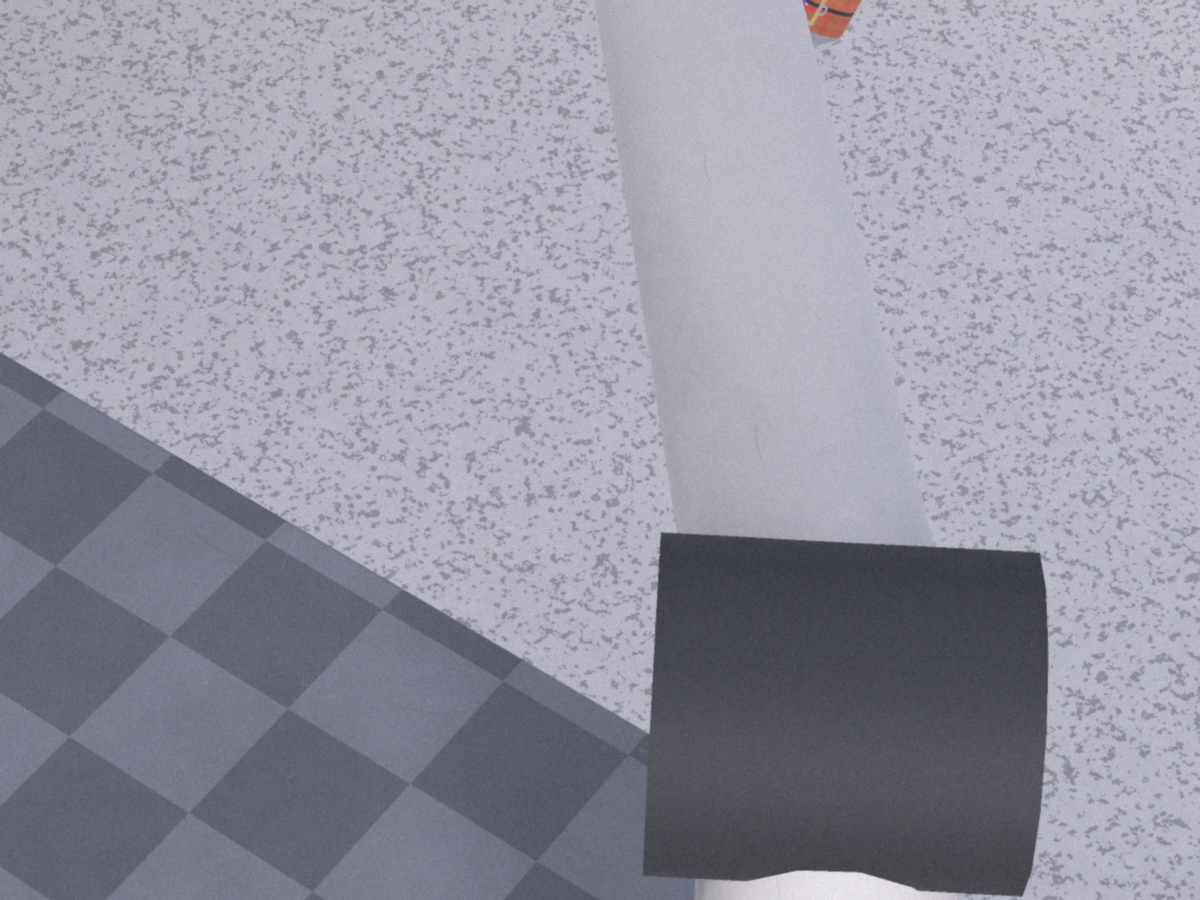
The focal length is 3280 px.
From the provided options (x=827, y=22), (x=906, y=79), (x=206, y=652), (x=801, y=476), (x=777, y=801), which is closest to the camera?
(x=777, y=801)

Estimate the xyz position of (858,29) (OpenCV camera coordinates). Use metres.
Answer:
(0.155, -0.251, 1.961)

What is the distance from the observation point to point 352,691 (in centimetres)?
87.6

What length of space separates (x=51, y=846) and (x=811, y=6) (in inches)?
12.88

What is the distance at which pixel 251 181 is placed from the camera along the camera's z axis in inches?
73.68

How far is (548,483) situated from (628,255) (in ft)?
0.563

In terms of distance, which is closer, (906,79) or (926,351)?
(926,351)

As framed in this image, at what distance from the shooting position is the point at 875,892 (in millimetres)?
538

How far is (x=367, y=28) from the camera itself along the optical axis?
6.414 ft

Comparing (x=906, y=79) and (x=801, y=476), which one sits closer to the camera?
(x=801, y=476)

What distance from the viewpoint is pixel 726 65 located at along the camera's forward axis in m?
0.656

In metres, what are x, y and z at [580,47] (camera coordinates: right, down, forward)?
(-0.012, -0.239, 1.947)

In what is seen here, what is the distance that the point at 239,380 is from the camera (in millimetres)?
1775

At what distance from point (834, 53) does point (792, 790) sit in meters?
1.458

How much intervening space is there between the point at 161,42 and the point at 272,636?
1.111m

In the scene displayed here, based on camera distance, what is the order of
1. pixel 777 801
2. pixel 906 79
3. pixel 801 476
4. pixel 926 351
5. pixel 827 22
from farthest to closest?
pixel 906 79 → pixel 926 351 → pixel 827 22 → pixel 801 476 → pixel 777 801

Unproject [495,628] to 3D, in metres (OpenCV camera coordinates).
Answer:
(-0.053, 0.091, 1.669)

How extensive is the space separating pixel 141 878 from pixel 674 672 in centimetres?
34.8

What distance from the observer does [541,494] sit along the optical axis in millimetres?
1727

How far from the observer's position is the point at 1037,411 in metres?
1.769

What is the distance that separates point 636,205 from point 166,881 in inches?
10.75

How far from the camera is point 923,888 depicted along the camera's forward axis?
541mm
